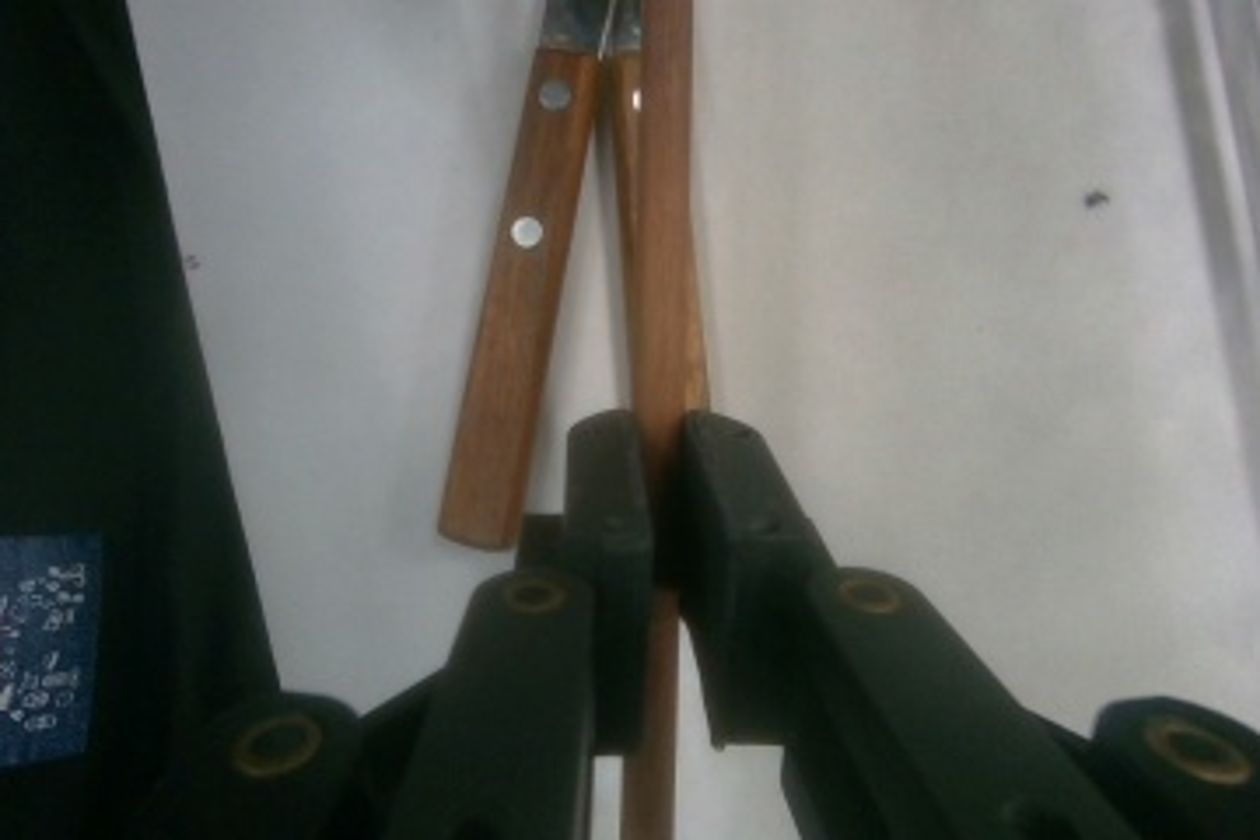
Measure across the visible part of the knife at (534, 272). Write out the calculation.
Real size ~ 1.4 cm
Edge pixels: (490, 264), (562, 277)
Apparent size = sqrt((562 - 490)**2 + (277 - 264)**2) = 73 px
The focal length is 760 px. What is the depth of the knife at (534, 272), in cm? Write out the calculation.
Distance from the camera = focal length * real size / apparent size = 760 * 1.4 / 73 = 14.6 cm
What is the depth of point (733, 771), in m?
0.164
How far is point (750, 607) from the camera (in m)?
0.070
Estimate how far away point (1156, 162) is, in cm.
16.8
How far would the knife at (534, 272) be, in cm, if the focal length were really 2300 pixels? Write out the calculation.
Distance from the camera = focal length * real size / apparent size = 2300 * 1.4 / 73 = 44.1 cm
